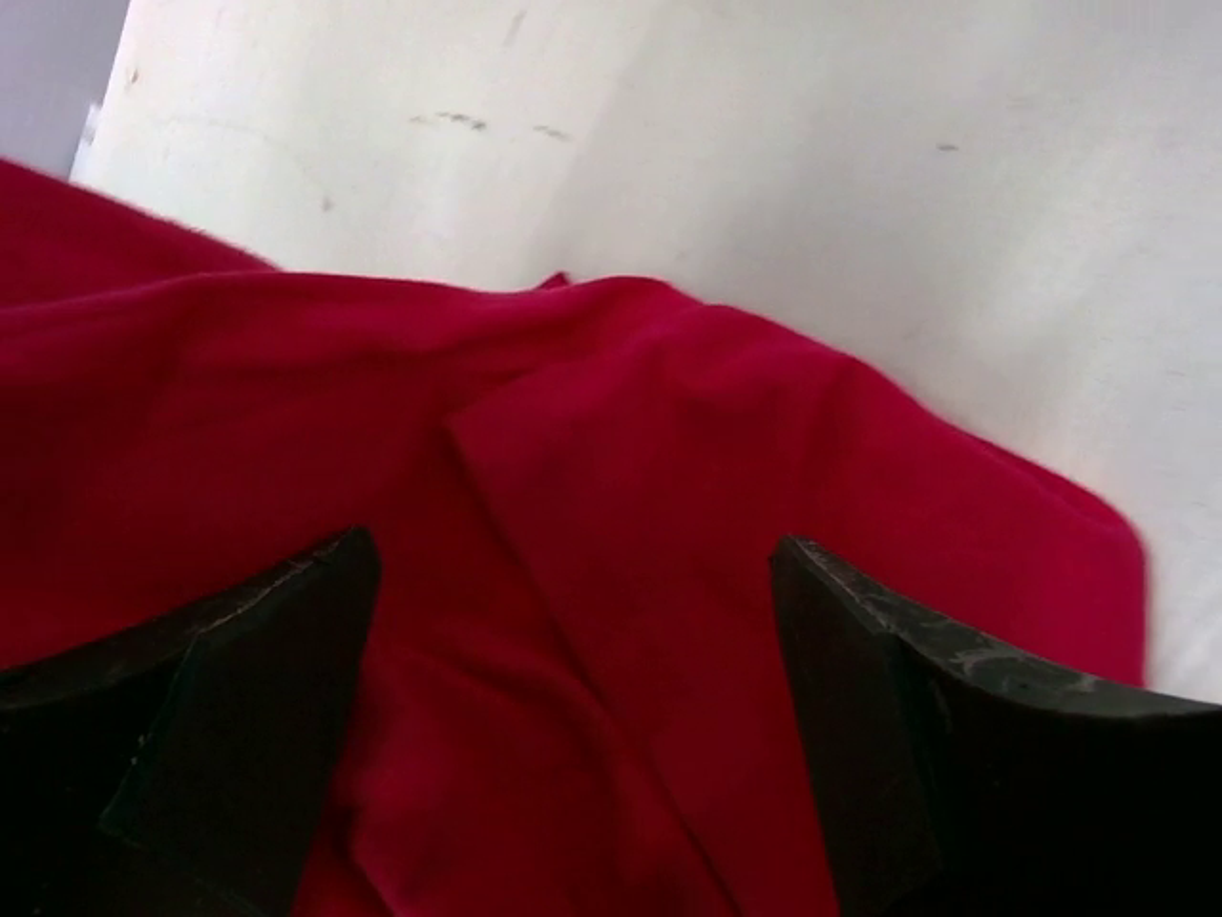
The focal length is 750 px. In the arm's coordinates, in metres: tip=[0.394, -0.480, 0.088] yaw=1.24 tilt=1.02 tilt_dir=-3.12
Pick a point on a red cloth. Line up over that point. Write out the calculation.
Red cloth: pixel (579, 467)
Going straight down, the gripper lands at: (678, 537)
Offset right in the picture ~ -0.024 m
Offset up in the picture ~ 0.018 m
Picture right, in the arm's axes = (cos(yaw), sin(yaw)) = (cos(1.24), sin(1.24)) = (0.325, 0.946)
Picture up, in the arm's axes = (-sin(yaw), cos(yaw)) = (-0.946, 0.325)
Move = offset right * picture right + offset up * picture up = -0.024 * (0.325, 0.946) + 0.018 * (-0.946, 0.325) = (-0.025, -0.017) m
Target = tip + move = (0.394, -0.480) + (-0.025, -0.017) = (0.369, -0.497) m
Length of the move = sqrt((-0.025)**2 + (-0.017)**2) = 0.030 m
Lined up already (within 0.02 m)? 0.030 >= 0.02, so no
